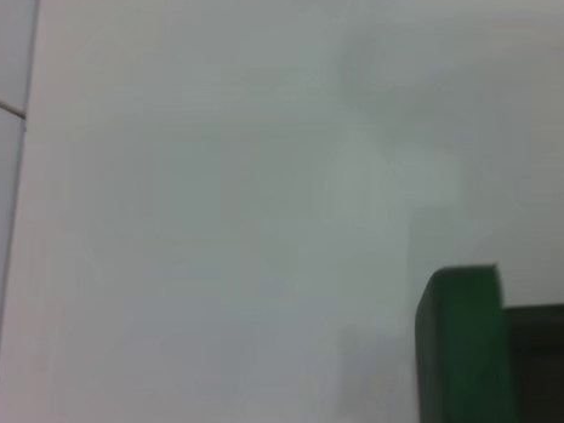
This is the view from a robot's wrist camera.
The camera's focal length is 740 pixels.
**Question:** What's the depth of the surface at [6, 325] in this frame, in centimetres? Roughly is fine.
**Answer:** Approximately 38 centimetres.

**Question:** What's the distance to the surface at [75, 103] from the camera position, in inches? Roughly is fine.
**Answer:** 16 inches, roughly.

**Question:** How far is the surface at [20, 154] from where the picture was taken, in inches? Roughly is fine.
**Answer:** It's about 16 inches away.

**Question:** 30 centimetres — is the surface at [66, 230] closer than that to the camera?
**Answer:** no

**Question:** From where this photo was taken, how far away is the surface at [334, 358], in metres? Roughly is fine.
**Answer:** It's roughly 0.29 metres from the lens.

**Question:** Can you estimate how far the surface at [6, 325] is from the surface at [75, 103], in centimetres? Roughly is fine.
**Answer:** approx 12 centimetres

